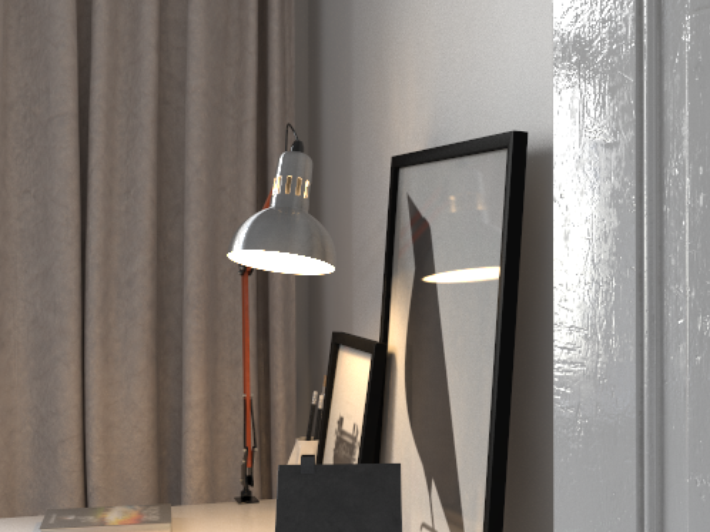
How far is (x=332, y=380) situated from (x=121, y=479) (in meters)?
0.58

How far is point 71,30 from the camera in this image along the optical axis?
95.9 inches

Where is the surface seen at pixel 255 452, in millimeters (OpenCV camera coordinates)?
(-193, 367, 2525)

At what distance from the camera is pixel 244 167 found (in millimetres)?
2534

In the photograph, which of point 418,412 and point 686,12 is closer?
point 686,12

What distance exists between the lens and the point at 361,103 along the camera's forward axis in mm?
2295

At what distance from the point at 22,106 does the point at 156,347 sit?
53 cm

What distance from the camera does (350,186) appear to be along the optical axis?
2376 mm

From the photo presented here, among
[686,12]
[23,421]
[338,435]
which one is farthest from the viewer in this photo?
[23,421]

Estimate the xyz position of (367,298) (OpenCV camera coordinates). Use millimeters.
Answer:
(23, 58, 2269)

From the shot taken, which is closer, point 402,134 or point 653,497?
point 653,497

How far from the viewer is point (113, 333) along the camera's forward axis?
8.13 ft

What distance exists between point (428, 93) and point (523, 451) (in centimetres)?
62

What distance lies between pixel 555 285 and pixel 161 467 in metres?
1.60

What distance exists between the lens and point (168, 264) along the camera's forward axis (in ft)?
8.42

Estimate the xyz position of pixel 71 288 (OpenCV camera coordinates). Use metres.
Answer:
(-0.53, 0.04, 2.44)

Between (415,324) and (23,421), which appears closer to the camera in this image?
(415,324)

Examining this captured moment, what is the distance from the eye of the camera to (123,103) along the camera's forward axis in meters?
2.51

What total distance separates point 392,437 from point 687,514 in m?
0.95

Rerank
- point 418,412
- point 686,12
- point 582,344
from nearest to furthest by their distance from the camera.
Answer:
1. point 686,12
2. point 582,344
3. point 418,412

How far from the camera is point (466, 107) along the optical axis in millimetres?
1763

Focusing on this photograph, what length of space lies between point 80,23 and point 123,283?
0.52 metres

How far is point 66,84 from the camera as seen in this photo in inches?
95.7
